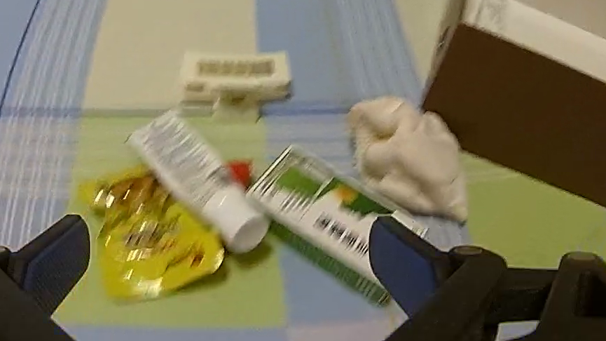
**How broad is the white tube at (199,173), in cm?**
about 4.0 centimetres

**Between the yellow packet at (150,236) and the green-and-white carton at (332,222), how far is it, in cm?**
about 11.7 centimetres

